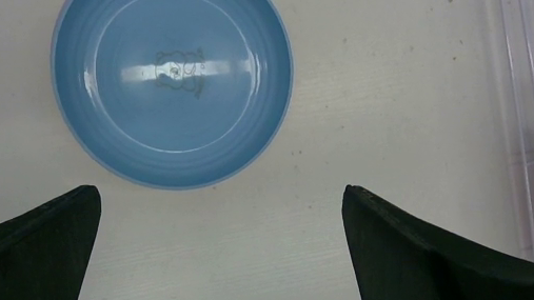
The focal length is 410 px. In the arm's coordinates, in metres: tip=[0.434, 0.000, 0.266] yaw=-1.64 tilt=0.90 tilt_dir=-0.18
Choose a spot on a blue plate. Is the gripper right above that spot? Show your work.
Blue plate: pixel (173, 54)
Going straight down, the gripper lands at: (195, 169)
Gap right in the image ≈ -0.019 m
Gap up in the image ≈ 0.105 m
Image right, in the arm's axes = (cos(yaw), sin(yaw)) = (cos(-1.64), sin(-1.64)) = (-0.069, -0.998)
Image up, in the arm's axes = (-sin(yaw), cos(yaw)) = (0.998, -0.069)
Move = gap right · image right + gap up · image up = -0.019 · (-0.069, -0.998) + 0.105 · (0.998, -0.069) = (0.106, 0.012) m
Target = tip + move = (0.434, 0.000) + (0.106, 0.012) = (0.540, 0.012) m
Length of the move = √(0.106² + 0.012²) = 0.107 m
Lined up (within 0.02 m)? 0.107 ≥ 0.02, so no
